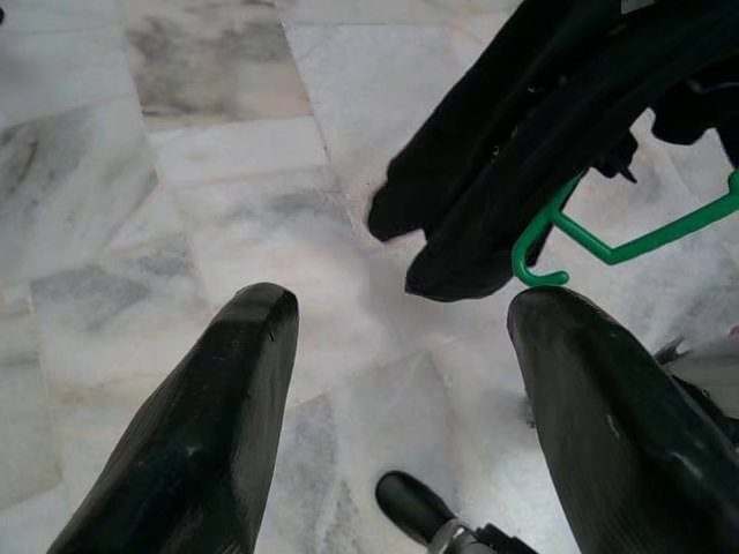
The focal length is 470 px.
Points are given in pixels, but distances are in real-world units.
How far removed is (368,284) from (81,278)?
462 mm

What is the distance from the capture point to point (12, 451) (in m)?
0.660

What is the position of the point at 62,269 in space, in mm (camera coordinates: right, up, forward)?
(-504, 13, 751)

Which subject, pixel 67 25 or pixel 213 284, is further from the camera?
pixel 67 25

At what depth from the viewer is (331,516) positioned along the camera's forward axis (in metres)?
0.665

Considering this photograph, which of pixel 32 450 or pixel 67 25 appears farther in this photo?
pixel 67 25

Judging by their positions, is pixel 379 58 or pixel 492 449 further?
pixel 379 58

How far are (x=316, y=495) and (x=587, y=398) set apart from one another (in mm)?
682

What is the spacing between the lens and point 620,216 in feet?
2.810

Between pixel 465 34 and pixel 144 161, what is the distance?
0.673 meters

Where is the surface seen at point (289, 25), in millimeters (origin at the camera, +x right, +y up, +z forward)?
(-172, 503, 932)

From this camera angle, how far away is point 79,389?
69.4 cm

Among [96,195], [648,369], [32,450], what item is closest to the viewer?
[648,369]

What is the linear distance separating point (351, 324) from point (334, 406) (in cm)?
13.0

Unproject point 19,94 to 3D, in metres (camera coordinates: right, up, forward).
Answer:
(-0.653, 0.337, 0.855)

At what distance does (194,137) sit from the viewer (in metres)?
0.845

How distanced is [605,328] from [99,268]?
835mm

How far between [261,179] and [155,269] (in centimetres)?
23.4

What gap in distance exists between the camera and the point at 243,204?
0.809 meters

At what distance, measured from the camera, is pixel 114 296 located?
74.3 centimetres

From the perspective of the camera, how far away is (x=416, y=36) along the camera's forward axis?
94.4 cm

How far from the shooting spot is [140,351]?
2.362 ft

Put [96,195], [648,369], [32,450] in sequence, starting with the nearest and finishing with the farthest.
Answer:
[648,369] → [32,450] → [96,195]
